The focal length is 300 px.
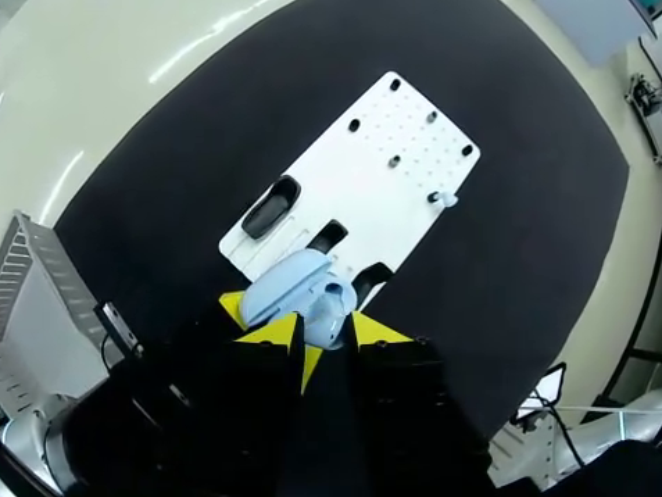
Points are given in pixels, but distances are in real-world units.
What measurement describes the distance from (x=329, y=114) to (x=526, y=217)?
0.30 m

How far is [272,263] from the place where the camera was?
0.974 feet

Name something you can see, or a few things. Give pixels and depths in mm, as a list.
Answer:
- case (303, 286): 121 mm

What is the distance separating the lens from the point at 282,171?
0.30 meters

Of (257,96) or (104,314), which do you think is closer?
(104,314)

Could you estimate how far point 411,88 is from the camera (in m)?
0.32

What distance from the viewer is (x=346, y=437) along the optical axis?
0.30 meters

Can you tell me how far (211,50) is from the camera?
0.31m

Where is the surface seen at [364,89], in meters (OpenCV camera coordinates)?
(0.040, -0.191, 0.316)

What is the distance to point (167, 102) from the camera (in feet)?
0.96

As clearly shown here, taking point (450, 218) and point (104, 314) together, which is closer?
point (104, 314)

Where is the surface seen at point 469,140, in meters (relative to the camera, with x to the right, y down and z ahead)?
(0.177, -0.132, 0.326)

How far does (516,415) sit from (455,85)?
1062 mm

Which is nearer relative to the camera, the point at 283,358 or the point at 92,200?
the point at 283,358

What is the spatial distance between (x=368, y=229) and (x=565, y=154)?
14.70 inches

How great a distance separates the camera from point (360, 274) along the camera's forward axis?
300mm

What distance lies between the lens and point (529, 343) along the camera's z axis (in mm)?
337

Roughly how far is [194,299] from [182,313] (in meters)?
0.02
